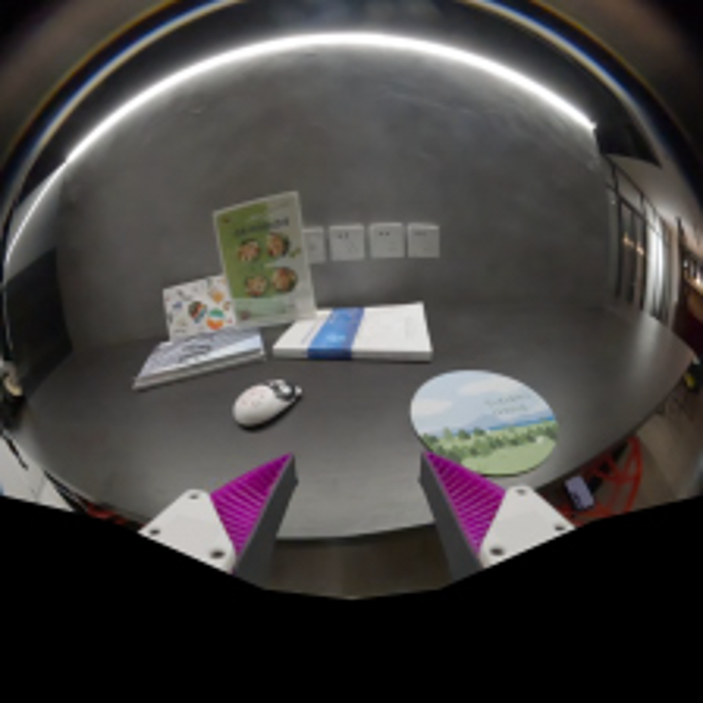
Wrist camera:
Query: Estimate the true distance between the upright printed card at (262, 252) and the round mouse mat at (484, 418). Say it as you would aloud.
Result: fifty-seven centimetres
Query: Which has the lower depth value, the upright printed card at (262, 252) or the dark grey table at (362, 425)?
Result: the dark grey table
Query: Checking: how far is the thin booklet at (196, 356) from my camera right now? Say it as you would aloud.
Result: fifty-three centimetres
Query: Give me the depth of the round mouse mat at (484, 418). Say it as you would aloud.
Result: thirty-two centimetres
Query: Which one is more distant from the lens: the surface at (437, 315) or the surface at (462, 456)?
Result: the surface at (437, 315)
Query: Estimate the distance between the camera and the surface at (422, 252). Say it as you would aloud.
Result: seventy centimetres
